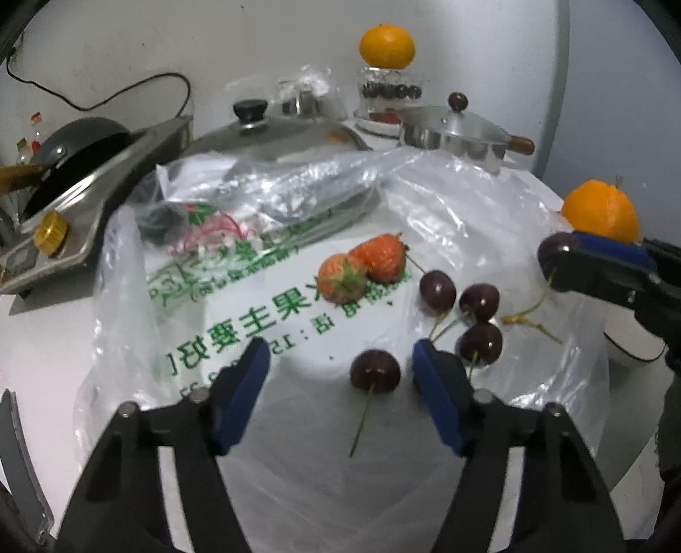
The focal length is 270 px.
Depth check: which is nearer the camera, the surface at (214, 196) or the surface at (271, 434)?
The surface at (271, 434).
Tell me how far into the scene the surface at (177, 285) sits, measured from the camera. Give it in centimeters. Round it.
About 17 cm.
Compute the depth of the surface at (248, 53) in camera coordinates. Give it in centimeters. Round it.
About 38 cm.
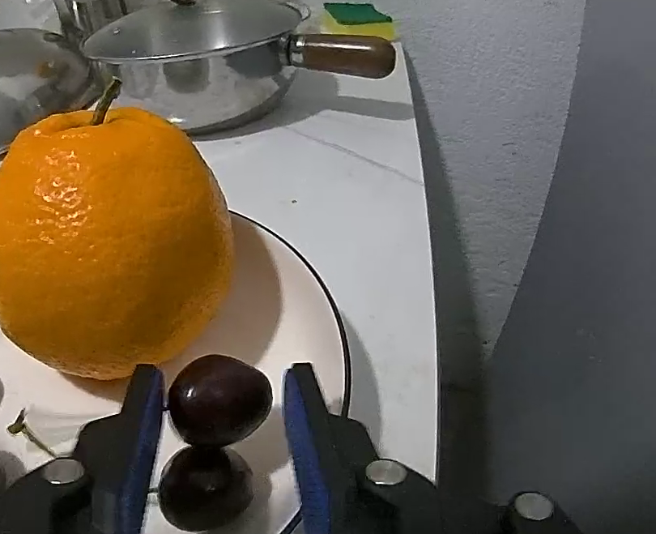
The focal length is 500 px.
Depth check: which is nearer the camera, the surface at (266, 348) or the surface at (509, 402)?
The surface at (266, 348).
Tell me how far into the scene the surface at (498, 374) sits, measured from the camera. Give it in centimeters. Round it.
About 60 cm.
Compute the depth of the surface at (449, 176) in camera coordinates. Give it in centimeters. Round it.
About 70 cm.
